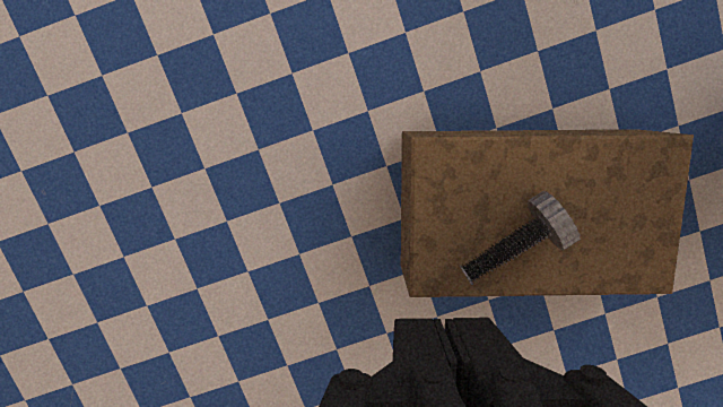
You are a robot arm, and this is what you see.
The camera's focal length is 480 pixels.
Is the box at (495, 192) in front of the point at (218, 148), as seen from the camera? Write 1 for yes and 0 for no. 1
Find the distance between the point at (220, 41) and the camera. Approx. 5.5 inches.
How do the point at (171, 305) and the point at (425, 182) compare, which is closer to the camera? The point at (425, 182).
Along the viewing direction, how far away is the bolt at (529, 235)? Approx. 4.5 inches.
